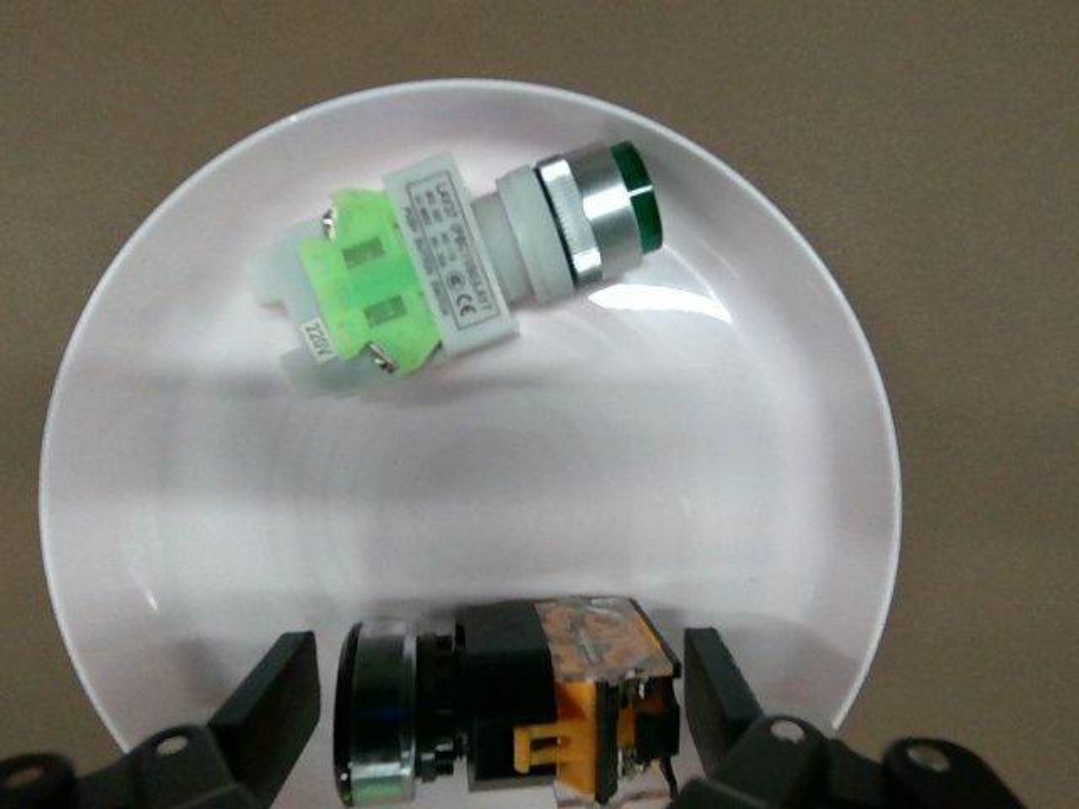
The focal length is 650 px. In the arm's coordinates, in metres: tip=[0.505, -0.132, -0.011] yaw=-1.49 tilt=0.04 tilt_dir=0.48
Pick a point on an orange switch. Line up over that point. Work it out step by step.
Orange switch: at (540, 676)
Where the gripper would land: (500, 644)
Gap right in the picture ~ 0.011 m
Gap up in the picture ~ 0.009 m (as if seen from straight overhead; perspective puts the point's pixel below the landing spot)
Picture right, in the arm's axes = (cos(yaw), sin(yaw)) = (cos(-1.49), sin(-1.49)) = (0.081, -0.997)
Picture up, in the arm's axes = (-sin(yaw), cos(yaw)) = (0.997, 0.081)
Move = gap right * picture right + gap up * picture up = 0.011 * (0.081, -0.997) + 0.009 * (0.997, 0.081) = (0.010, -0.010) m
Target = tip + move = (0.505, -0.132) + (0.010, -0.010) = (0.515, -0.142) m
Distance to move = sqrt(0.010**2 + (-0.010)**2) = 0.014 m
Lined up to begin with (within 0.02 m)? 0.014 < 0.02, so yes
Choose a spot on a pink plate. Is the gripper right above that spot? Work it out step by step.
Pink plate: at (203, 506)
Where the gripper would land: (500, 644)
Gap right in the picture ~ -0.070 m
Gap up in the picture ~ 0.037 m
Picture right, in the arm's axes = (cos(yaw), sin(yaw)) = (cos(-1.49), sin(-1.49)) = (0.081, -0.997)
Picture up, in the arm's axes = (-sin(yaw), cos(yaw)) = (0.997, 0.081)
Move = gap right * picture right + gap up * picture up = -0.070 * (0.081, -0.997) + 0.037 * (0.997, 0.081) = (0.031, 0.073) m
Target = tip + move = (0.505, -0.132) + (0.031, 0.073) = (0.536, -0.059) m
Distance to move = sqrt(0.031**2 + 0.073**2) = 0.079 m
Lined up (within 0.02 m)? 0.079 >= 0.02, so no
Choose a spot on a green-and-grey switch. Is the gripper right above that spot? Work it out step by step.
Green-and-grey switch: at (449, 272)
Where the gripper would land: (500, 644)
Gap right in the picture ~ -0.006 m
Gap up in the picture ~ 0.088 m
Picture right, in the arm's axes = (cos(yaw), sin(yaw)) = (cos(-1.49), sin(-1.49)) = (0.081, -0.997)
Picture up, in the arm's axes = (-sin(yaw), cos(yaw)) = (0.997, 0.081)
Move = gap right * picture right + gap up * picture up = -0.006 * (0.081, -0.997) + 0.088 * (0.997, 0.081) = (0.087, 0.013) m
Target = tip + move = (0.505, -0.132) + (0.087, 0.013) = (0.592, -0.119) m
Distance to move = sqrt(0.087**2 + 0.013**2) = 0.088 m
Lined up (within 0.02 m)? 0.088 >= 0.02, so no
